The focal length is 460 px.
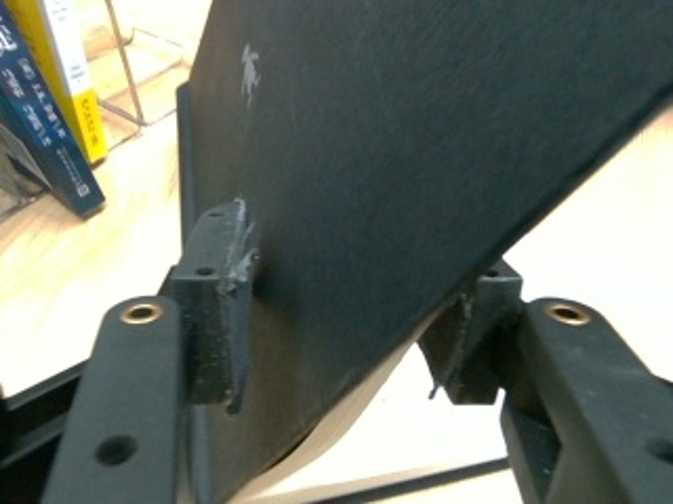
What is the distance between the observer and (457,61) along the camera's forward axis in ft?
0.199

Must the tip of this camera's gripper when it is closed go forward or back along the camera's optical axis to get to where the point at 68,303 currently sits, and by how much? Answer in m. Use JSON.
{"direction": "forward", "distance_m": 0.072}

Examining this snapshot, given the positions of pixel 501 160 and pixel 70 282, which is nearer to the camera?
pixel 501 160

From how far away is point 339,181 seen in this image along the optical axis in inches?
3.25

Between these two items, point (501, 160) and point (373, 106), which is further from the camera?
point (373, 106)

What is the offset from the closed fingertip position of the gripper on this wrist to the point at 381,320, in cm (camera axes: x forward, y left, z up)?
(-4.6, -0.8, -0.2)

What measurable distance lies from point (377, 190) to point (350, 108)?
0.019 meters

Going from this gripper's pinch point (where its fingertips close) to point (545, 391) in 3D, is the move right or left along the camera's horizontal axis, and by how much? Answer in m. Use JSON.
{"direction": "right", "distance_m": 0.030}

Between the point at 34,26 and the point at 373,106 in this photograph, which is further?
the point at 34,26

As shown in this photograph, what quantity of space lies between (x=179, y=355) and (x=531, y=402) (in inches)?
2.15

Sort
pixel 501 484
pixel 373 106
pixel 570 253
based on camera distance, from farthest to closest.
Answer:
pixel 570 253 → pixel 501 484 → pixel 373 106

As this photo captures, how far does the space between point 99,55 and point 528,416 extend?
0.367 metres

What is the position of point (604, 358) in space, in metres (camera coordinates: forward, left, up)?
(0.067, -0.037, -0.015)

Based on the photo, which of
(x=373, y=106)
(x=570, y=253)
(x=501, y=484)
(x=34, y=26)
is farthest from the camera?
(x=570, y=253)

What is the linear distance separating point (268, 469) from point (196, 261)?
0.165ft

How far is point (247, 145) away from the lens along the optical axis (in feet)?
0.460

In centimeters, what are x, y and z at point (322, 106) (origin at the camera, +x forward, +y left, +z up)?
(9.2, 0.3, 3.0)

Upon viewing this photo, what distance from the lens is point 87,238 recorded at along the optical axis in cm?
21.0

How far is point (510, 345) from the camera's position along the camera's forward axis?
0.081 m

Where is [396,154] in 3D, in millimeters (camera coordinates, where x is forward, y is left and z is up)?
(70, -9, 15)

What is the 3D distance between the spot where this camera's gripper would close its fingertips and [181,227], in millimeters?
123

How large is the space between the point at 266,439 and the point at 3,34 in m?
0.162

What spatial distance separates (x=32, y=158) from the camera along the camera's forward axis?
0.190 m

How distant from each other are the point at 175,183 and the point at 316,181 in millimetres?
173

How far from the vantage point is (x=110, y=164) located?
0.809 feet

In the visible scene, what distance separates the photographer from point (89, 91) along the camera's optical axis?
217 mm

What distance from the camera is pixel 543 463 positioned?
0.070 meters
